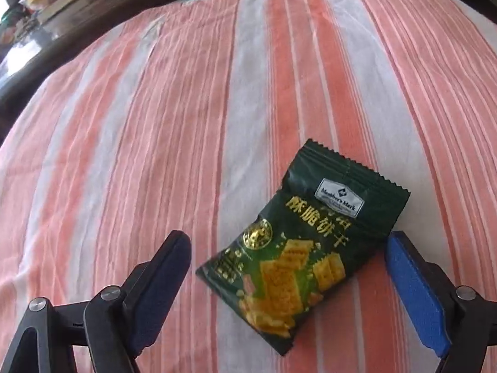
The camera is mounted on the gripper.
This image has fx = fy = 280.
If someone looks at this photo as it is, which side, left or right, should they search for the dark green cracker packet at (334, 211)?
[a] right
[b] left
-> a
Which side of the dark green cracker packet at (334, 211) would you tap to send it toward the middle of the picture, right or left?
[a] right
[b] left
-> a
